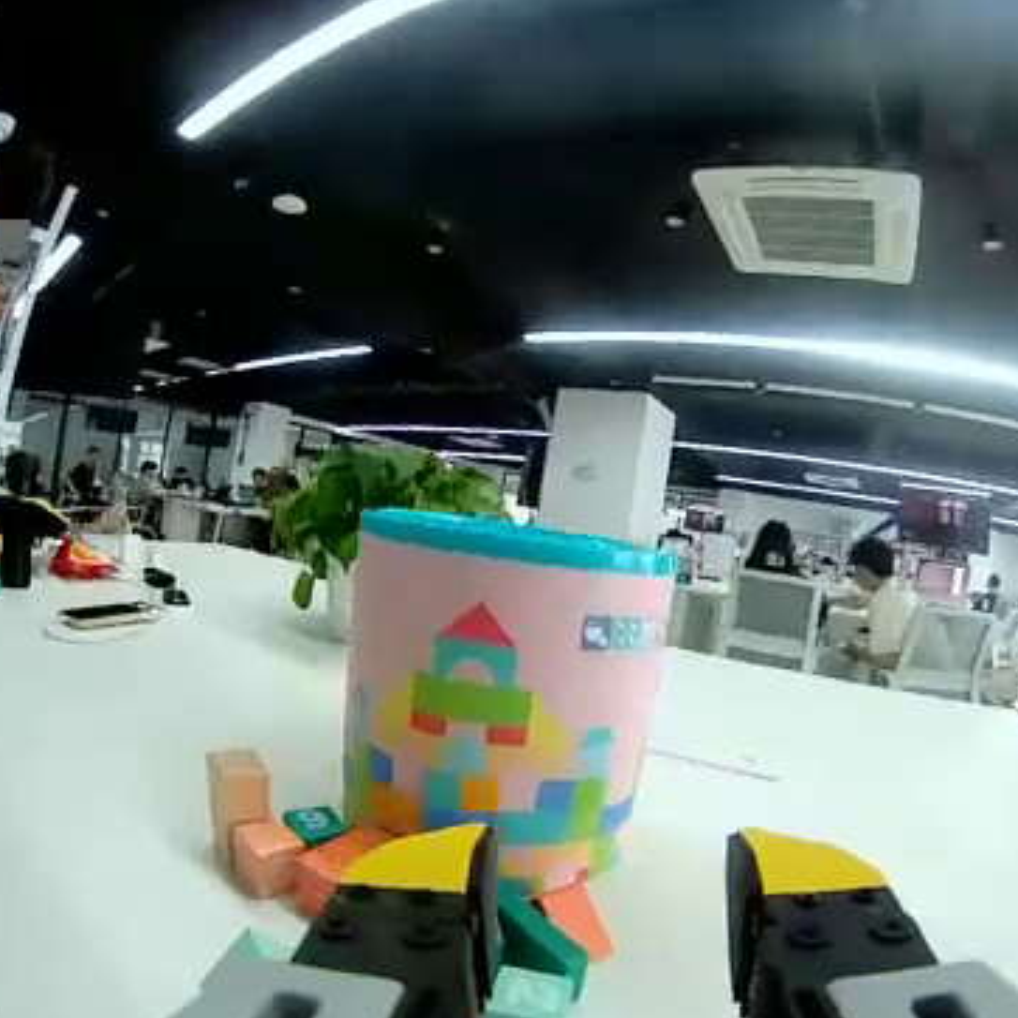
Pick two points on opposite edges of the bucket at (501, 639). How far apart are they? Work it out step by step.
True size ≈ 16.8 cm
Opposite edges: (351, 679), (645, 728)
Size in pixels = √((645 − 351)² + (728 − 679)²) = 298 px
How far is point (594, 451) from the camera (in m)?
5.87
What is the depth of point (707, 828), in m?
0.41
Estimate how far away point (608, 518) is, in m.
5.79
